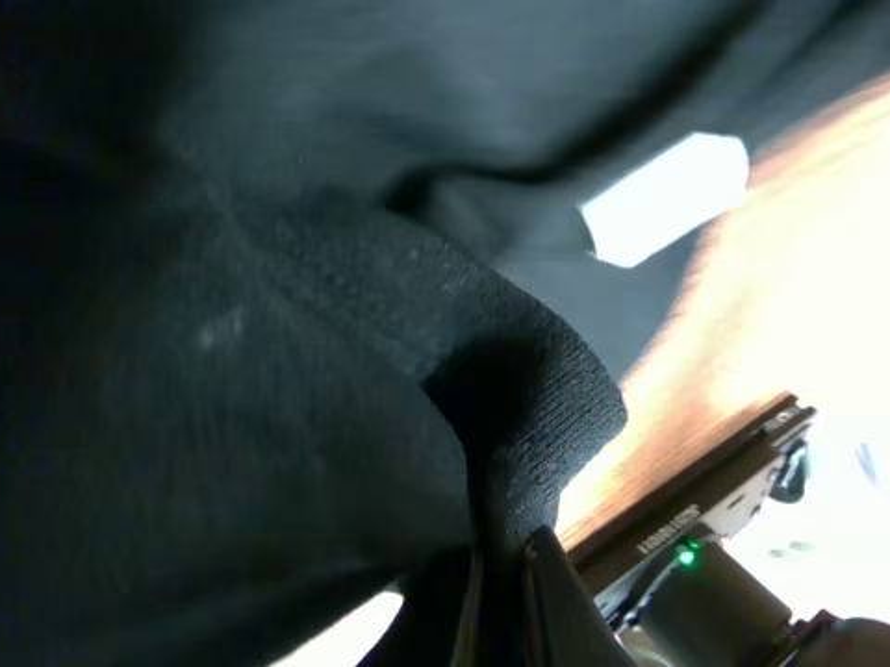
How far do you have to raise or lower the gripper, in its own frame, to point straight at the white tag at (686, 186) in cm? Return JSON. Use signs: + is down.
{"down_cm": -2.5}
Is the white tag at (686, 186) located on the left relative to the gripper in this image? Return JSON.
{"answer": false}
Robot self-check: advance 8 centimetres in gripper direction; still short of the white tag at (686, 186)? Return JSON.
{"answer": true}
